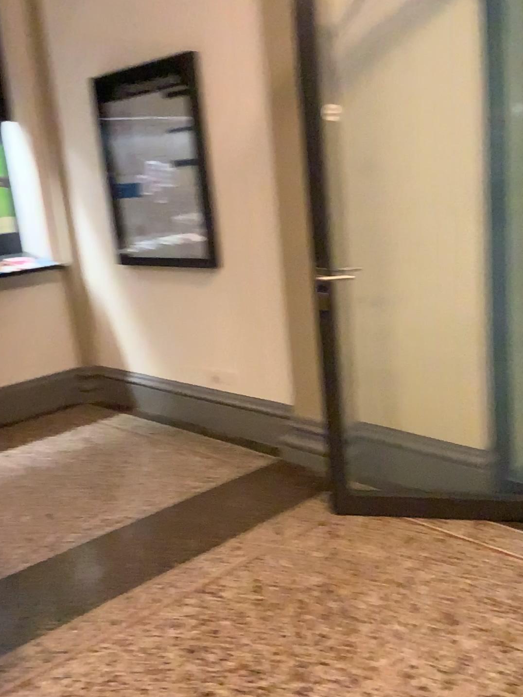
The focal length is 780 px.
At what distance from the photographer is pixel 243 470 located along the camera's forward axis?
391cm

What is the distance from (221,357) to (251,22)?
1.76 meters

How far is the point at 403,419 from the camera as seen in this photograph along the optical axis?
11.7ft

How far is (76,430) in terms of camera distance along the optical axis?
15.8 ft

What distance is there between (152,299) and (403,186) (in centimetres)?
202

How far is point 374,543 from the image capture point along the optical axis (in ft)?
9.92

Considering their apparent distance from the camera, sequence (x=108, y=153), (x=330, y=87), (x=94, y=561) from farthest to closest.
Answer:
(x=108, y=153) > (x=330, y=87) > (x=94, y=561)

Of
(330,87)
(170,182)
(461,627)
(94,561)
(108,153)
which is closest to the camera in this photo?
(461,627)

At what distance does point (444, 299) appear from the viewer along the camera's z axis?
3.27 metres

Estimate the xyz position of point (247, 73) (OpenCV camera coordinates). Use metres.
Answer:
(-0.07, -1.34, 3.79)

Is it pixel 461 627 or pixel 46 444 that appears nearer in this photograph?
pixel 461 627

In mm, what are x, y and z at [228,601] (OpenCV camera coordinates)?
(-114, 889, 2708)

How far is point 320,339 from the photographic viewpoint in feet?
10.3

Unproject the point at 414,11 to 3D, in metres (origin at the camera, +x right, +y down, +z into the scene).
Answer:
(0.60, -1.32, 3.06)

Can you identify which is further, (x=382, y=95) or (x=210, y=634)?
(x=382, y=95)

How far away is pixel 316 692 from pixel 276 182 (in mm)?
2289

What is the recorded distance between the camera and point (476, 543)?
2943 millimetres

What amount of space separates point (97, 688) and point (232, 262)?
2.40 metres

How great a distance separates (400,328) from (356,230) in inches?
19.3

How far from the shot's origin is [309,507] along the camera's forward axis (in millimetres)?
3426

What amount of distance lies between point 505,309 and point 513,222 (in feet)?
1.17

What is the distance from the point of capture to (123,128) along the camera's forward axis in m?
4.59

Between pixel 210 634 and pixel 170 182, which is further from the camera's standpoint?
pixel 170 182
